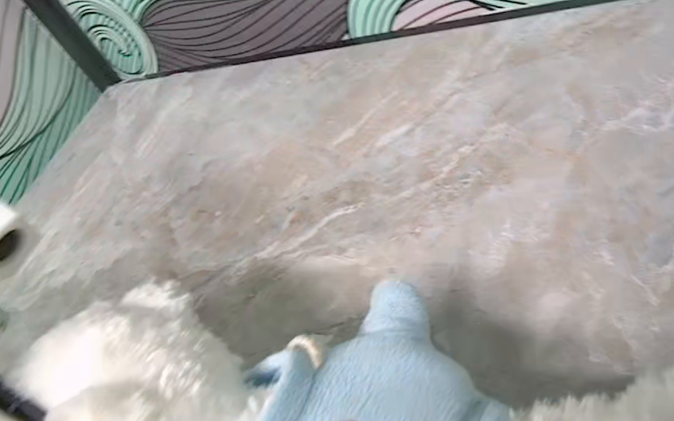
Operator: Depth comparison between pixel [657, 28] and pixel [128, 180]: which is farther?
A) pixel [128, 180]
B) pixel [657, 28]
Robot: A
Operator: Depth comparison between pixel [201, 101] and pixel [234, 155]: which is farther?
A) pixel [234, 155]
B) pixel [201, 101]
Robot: B
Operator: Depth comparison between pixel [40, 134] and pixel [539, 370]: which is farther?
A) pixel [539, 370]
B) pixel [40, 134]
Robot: B
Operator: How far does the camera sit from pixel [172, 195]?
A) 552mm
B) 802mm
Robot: A
